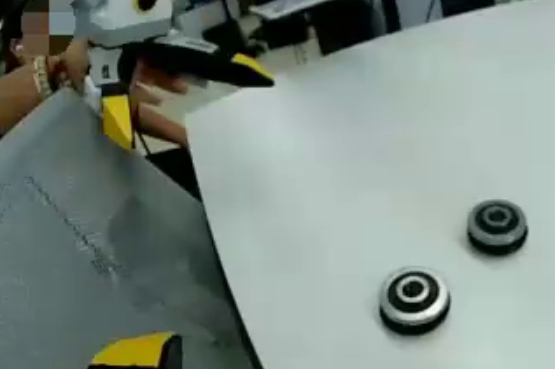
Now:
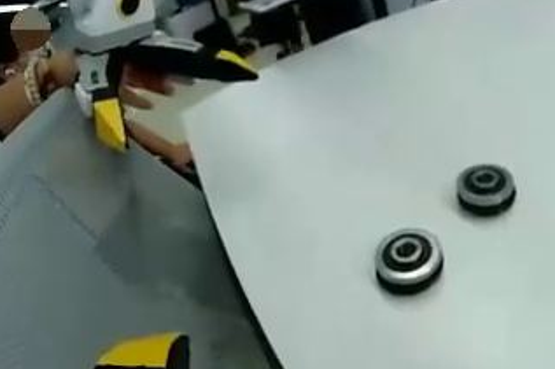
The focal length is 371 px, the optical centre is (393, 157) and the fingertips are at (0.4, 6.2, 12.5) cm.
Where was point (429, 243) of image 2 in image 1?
[437, 283]
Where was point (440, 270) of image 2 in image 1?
[447, 310]
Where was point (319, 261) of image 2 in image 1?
[320, 291]
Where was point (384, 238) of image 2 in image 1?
[390, 275]
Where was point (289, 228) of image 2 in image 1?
[290, 250]
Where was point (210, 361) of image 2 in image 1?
out of view
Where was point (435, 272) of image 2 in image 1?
[442, 313]
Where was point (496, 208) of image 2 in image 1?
[507, 248]
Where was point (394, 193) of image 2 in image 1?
[401, 223]
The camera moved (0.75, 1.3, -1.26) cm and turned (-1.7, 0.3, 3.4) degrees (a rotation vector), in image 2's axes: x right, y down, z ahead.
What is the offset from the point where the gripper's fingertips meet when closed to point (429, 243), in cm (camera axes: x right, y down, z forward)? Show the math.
Match in image 1: (437, 283)
Lens distortion: too large to triangulate
Depth by eye: about 22.8 cm
Right of the camera = (x - centre x) * depth / focal length = (429 - 393) * 22.8 / 371 = 2.2 cm
Down from the camera = (y - centre y) * depth / focal length = (243 - 157) * 22.8 / 371 = 5.3 cm
From the fingertips = (right, down, depth) - fingertips = (2.2, 5.3, 22.8) - (0.4, 6.2, 12.5) = (1.8, -0.9, 10.3) cm
Would closing now pinch that exact spot? no
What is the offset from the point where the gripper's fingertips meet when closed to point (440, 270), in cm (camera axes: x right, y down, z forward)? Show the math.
Match in image 1: (447, 310)
Lens distortion: too large to triangulate
Depth by eye: about 22.3 cm
Right of the camera: about 2.9 cm
Down from the camera: about 7.0 cm
From the fingertips = (right, down, depth) - fingertips = (2.9, 7.0, 22.3) - (0.4, 6.2, 12.5) = (2.5, 0.8, 9.8) cm
Would closing now pinch that exact spot? no
